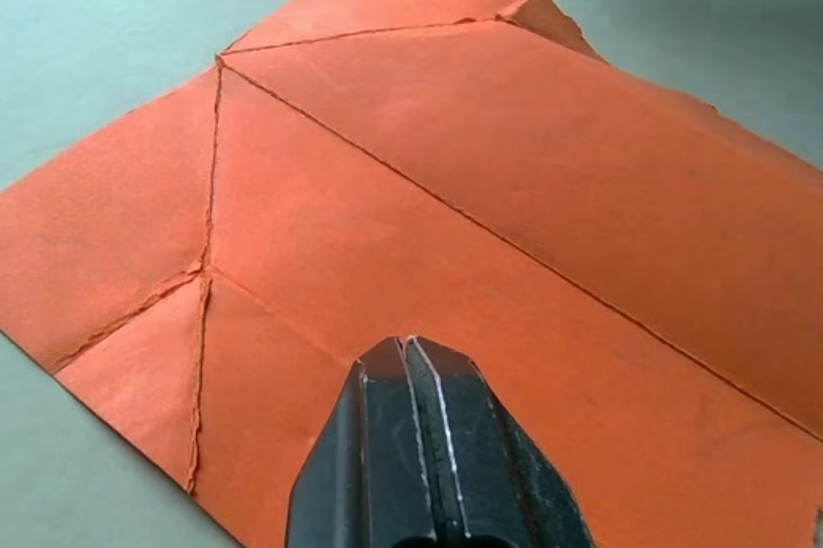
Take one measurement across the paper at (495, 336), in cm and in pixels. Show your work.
Real span ≈ 14.6 cm
Endpoints: (134, 111), (812, 534)
Span in the image = sqrt((812 - 134)^2 + (534 - 111)^2) = 799 px
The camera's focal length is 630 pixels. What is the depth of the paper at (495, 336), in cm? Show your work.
Depth = focal length * real span / span in the image = 630 * 14.6 / 799 = 11.5 cm
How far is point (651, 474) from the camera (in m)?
0.096
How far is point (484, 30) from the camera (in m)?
0.144
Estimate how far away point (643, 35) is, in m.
0.159
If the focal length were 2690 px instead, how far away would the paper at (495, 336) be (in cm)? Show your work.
Depth = focal length * real span / span in the image = 2690 * 14.6 / 799 = 49.2 cm
